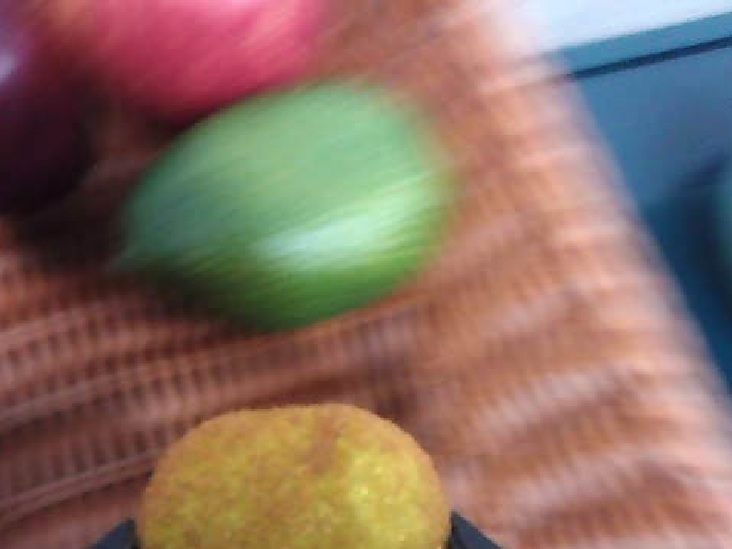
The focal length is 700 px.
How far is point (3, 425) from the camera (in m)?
0.18
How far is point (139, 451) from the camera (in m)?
0.19
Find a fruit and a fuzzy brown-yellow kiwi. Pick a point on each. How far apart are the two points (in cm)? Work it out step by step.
Fruit: at (300, 203), depth ≈ 15.8 cm
Fuzzy brown-yellow kiwi: at (292, 523), depth ≈ 9.8 cm
Gap across the image ≈ 5.9 cm
Depth gap = 15.8 - 9.8 = 6.0 cm
Straight-line distance = √(gap across the image² + depth gap²) = √(5.9² + 6.0²) = 8.4 cm
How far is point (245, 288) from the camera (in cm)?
16.4
